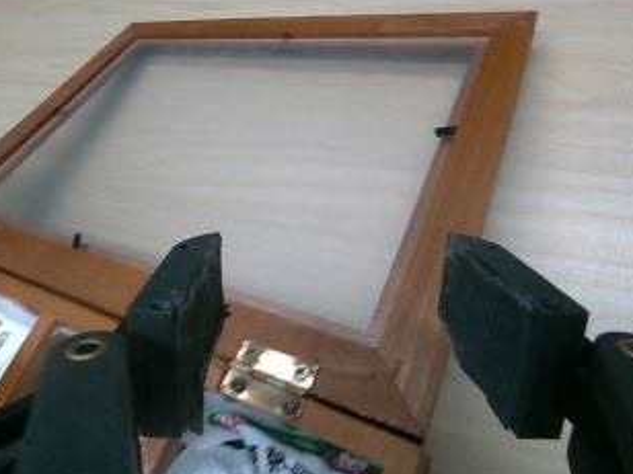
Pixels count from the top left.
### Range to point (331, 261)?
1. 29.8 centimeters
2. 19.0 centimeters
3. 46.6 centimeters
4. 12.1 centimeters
2

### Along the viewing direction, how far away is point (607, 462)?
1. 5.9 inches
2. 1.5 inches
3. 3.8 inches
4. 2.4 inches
4

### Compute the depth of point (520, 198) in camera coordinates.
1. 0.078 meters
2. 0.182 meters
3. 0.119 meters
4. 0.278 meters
2

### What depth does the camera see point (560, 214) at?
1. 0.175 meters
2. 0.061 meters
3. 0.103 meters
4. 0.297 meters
1

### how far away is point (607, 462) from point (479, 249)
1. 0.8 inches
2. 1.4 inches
2

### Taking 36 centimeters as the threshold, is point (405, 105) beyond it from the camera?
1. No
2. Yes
1

